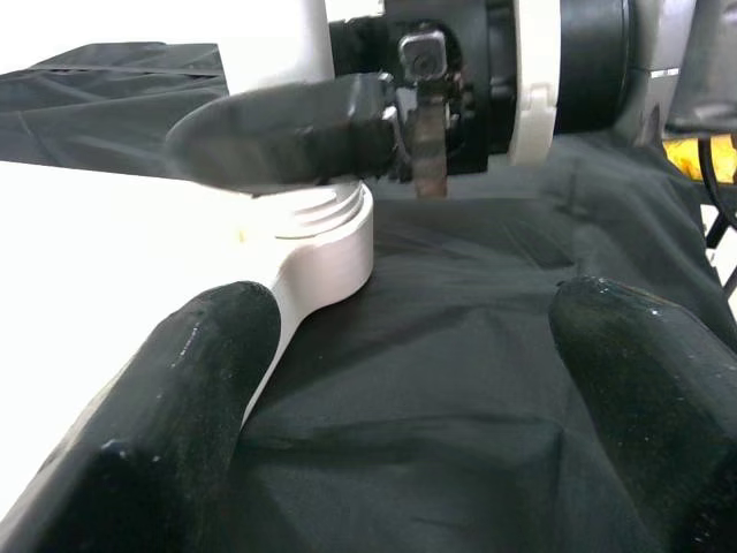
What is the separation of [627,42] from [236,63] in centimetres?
11.2

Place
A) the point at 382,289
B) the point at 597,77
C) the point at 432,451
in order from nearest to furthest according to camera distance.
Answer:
the point at 597,77 → the point at 432,451 → the point at 382,289

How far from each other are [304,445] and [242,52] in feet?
0.457

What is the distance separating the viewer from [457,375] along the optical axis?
197 mm

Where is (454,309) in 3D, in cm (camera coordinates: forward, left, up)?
(22.8, -3.9, -1.7)

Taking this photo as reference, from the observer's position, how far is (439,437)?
17.7cm

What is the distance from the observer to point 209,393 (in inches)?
2.65

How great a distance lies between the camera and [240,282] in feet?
0.316

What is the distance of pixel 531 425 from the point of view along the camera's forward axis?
0.178 metres

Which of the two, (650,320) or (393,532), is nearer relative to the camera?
(650,320)

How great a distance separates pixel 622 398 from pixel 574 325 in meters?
0.019

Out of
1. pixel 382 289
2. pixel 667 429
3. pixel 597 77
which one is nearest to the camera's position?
pixel 667 429

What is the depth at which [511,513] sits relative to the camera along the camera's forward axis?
15.6 cm

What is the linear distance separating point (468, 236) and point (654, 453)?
0.214 meters

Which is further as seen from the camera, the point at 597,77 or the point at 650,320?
the point at 597,77

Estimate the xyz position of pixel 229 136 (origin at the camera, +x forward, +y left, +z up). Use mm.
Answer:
(125, 38, 37)

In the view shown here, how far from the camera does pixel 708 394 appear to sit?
6.0 centimetres

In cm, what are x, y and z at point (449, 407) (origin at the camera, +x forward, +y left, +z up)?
(18.6, -3.0, -5.3)

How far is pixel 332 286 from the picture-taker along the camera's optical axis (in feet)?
0.721

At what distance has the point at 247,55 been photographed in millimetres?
146

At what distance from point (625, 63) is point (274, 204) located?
128 mm

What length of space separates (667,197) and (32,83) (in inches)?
24.53

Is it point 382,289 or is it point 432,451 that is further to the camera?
point 382,289
